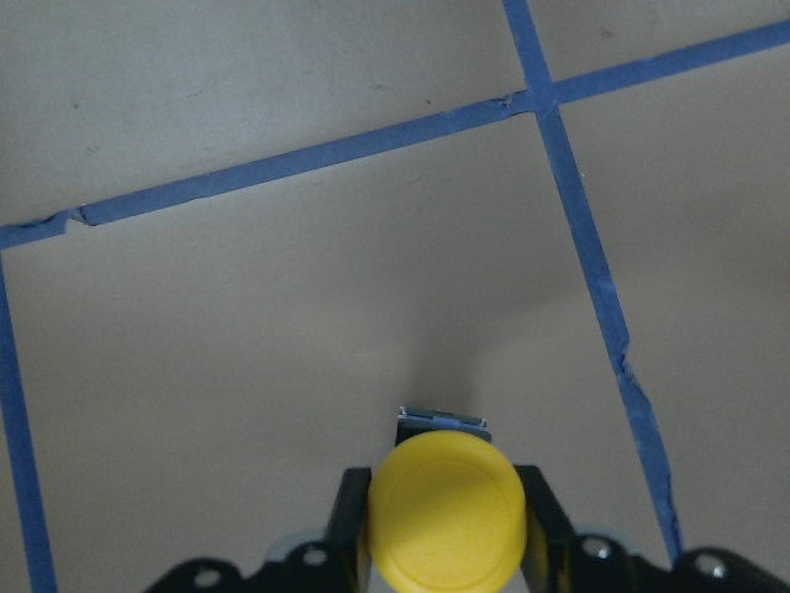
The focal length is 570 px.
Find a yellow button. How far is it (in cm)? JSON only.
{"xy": [446, 494], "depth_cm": 14.1}
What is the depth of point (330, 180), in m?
0.239
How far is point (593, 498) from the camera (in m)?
0.218
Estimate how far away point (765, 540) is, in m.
0.213
